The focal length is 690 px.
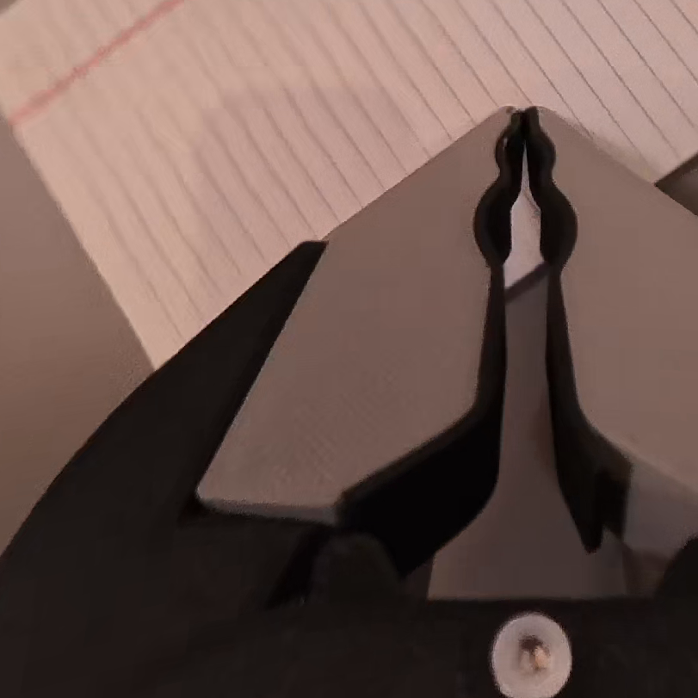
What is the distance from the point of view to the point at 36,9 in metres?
0.189

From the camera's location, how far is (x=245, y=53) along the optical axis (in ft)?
0.553

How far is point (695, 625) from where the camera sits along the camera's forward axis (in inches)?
2.09

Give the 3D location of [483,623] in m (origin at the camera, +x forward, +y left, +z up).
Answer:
(0.057, -0.011, -0.020)

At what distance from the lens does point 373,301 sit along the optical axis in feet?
0.293

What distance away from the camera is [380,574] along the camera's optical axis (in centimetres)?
6.5

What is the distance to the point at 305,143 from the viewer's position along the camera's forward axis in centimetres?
16.6

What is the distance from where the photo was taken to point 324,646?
59 millimetres

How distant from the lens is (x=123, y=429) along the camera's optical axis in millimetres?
82

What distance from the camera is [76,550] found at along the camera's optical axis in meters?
0.074
